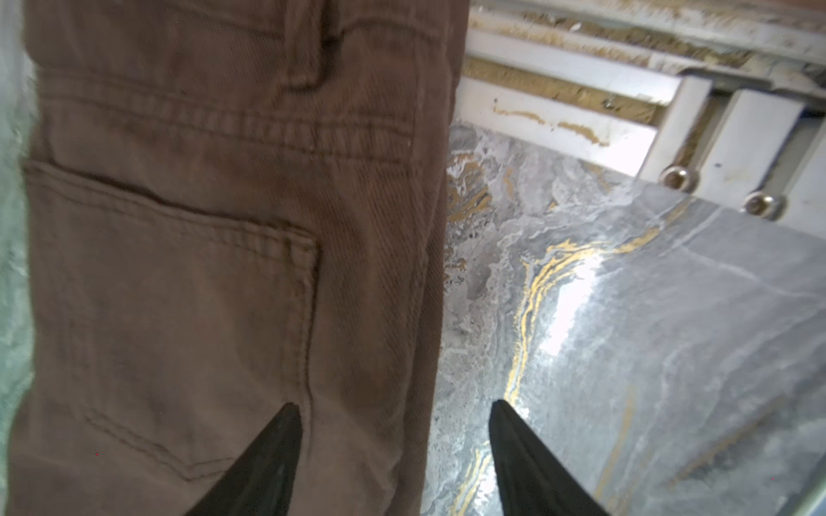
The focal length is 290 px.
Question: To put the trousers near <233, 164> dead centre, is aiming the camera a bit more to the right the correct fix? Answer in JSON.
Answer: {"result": "no"}

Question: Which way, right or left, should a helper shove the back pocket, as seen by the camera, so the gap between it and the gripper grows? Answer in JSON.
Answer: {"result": "left"}

